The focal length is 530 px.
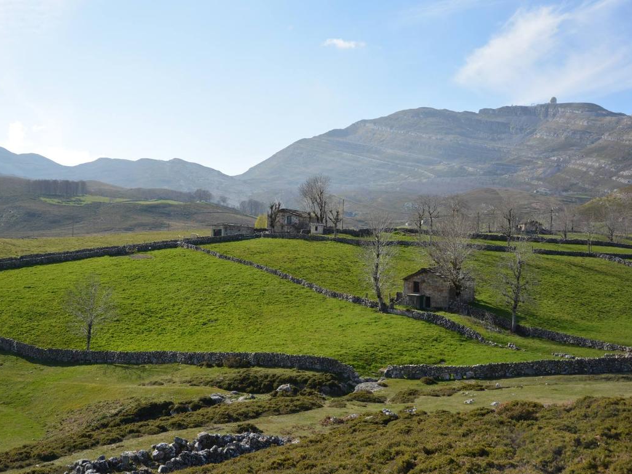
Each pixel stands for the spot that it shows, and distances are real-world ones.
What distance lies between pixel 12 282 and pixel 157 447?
2149 inches

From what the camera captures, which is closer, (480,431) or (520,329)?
(480,431)

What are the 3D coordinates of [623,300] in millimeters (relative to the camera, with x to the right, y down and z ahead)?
(42689, 8781, 75216)

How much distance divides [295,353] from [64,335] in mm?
27104

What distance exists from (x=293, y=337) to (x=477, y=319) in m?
22.4

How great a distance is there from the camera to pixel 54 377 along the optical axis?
47.2 m

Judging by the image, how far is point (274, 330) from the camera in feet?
187

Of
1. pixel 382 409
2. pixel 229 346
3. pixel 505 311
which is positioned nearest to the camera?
pixel 382 409

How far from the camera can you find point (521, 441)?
2415 cm

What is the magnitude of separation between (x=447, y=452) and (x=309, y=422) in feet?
38.9

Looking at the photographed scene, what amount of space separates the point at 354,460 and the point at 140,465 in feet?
36.4

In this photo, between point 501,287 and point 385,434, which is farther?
point 501,287

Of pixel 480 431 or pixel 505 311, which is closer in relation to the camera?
pixel 480 431

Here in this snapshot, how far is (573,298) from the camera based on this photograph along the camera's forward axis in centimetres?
7525

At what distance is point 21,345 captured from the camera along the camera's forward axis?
5297 centimetres

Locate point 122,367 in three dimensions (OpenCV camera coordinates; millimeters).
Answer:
(-18076, 12208, 49005)

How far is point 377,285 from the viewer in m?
64.4

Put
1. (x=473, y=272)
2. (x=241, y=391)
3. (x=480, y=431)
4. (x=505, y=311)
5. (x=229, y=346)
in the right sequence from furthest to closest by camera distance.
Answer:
(x=473, y=272) > (x=505, y=311) > (x=229, y=346) > (x=241, y=391) > (x=480, y=431)

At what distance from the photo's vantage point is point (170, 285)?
2848 inches

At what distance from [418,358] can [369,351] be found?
175 inches

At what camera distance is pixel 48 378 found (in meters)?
46.9

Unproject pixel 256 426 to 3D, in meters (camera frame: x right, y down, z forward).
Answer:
(-3.71, 11.77, 32.93)

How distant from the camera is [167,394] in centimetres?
3935
